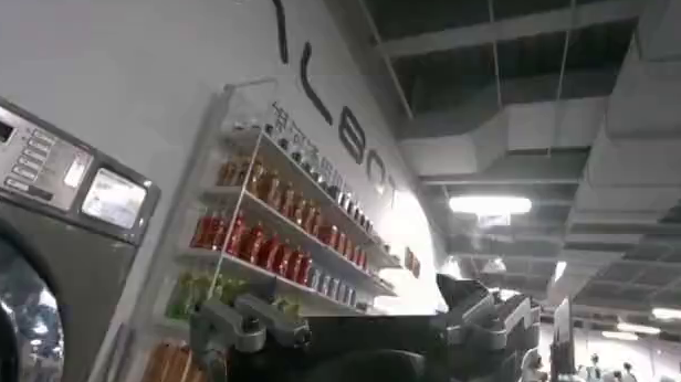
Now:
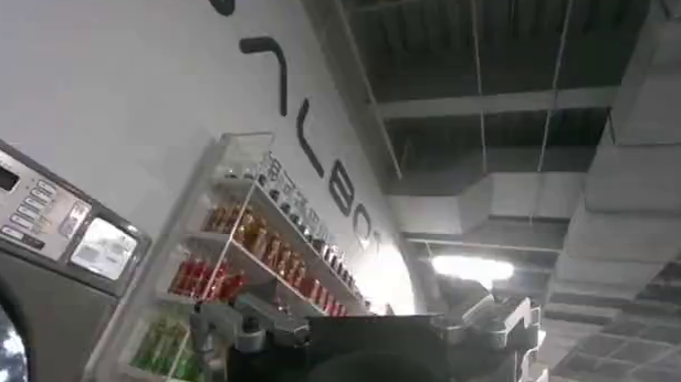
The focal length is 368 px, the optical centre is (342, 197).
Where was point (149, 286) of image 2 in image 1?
[172, 242]
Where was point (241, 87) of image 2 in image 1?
[238, 35]
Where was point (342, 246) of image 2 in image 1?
[357, 193]
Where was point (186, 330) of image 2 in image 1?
[211, 281]
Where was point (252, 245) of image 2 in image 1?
[266, 196]
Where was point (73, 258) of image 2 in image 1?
[84, 209]
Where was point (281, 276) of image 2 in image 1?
[298, 225]
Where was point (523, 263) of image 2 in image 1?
[542, 197]
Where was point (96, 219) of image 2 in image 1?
[101, 169]
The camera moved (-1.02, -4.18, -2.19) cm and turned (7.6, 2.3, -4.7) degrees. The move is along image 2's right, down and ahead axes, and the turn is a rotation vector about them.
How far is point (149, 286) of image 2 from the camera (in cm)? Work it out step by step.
Same point in image 1: (172, 242)
Lens distortion: small
Corrected for the turn = (172, 242) rotated by (-7.6, -2.3, 4.7) degrees = (144, 279)
Parallax in y = 279 - 286 = -7 px, too small to triangulate
Depth ~ 167.1 cm
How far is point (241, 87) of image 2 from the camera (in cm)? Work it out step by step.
Same point in image 1: (238, 35)
Lens distortion: small
Corrected for the turn = (238, 35) rotated by (-7.6, -2.3, 4.7) degrees = (239, 81)
Parallax in y = 81 - 87 = -6 px, too small to triangulate
Depth ~ 225.7 cm
